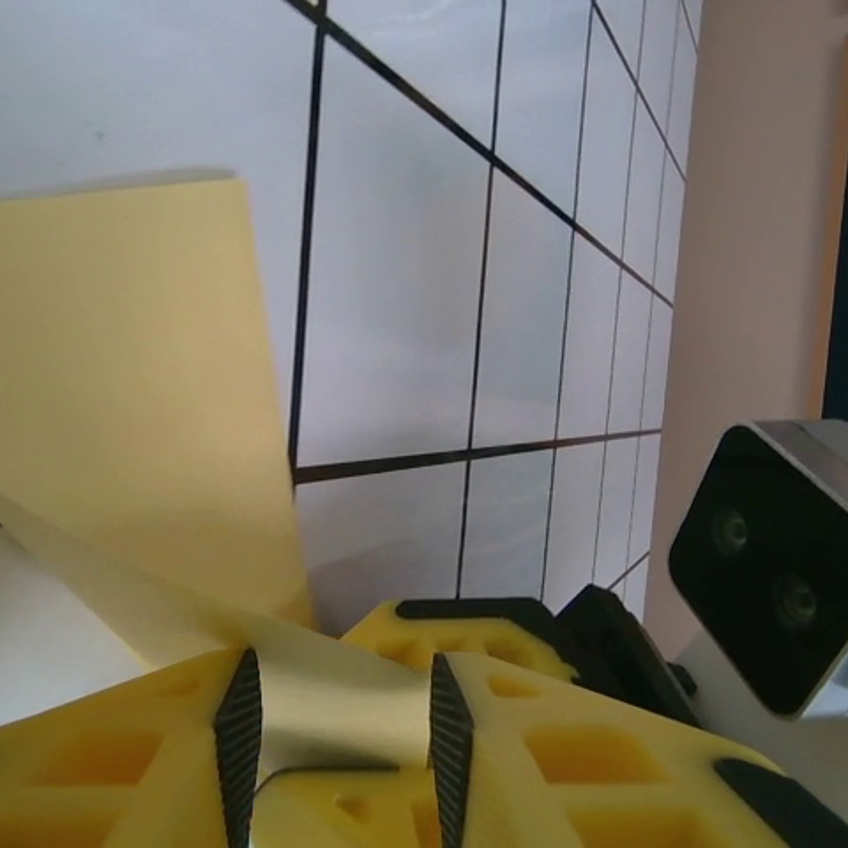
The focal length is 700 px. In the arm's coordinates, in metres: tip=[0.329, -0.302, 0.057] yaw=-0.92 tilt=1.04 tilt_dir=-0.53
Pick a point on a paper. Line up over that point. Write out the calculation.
Paper: pixel (76, 352)
Going straight down, the gripper lands at: (125, 614)
Offset right in the picture ≈ -0.004 m
Offset up in the picture ≈ 0.044 m
Picture right, in the arm's axes = (cos(yaw), sin(yaw)) = (cos(-0.92), sin(-0.92)) = (0.606, -0.796)
Picture up, in the arm's axes = (-sin(yaw), cos(yaw)) = (0.796, 0.606)
Move = offset right · picture right + offset up · picture up = -0.004 · (0.606, -0.796) + 0.044 · (0.796, 0.606) = (0.033, 0.030) m
New position = tip + move = (0.329, -0.302) + (0.033, 0.030) = (0.362, -0.272) m
Length of the move = √(0.033² + 0.030²) = 0.045 m
Lined up already (within 0.02 m)? 0.045 ≥ 0.02, so no
